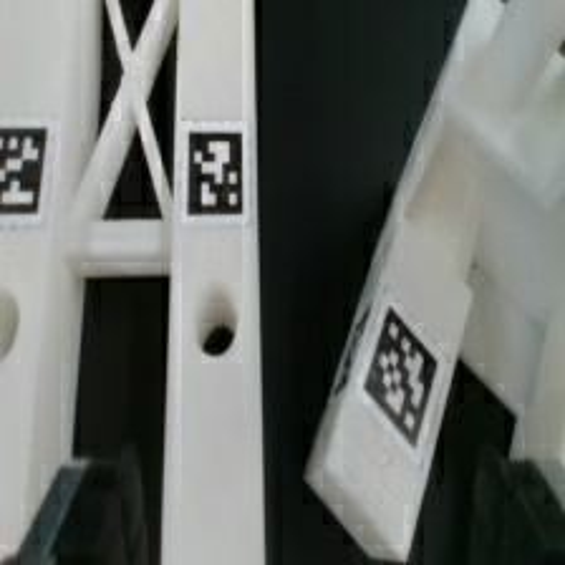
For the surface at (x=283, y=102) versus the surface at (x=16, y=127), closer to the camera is the surface at (x=16, y=127).
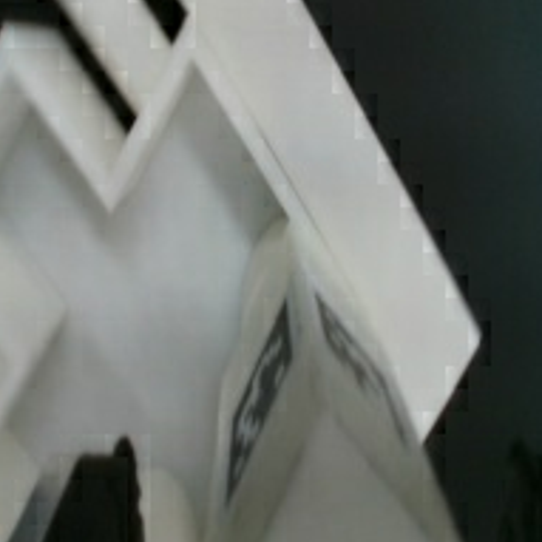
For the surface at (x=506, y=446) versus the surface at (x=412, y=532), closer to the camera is the surface at (x=412, y=532).
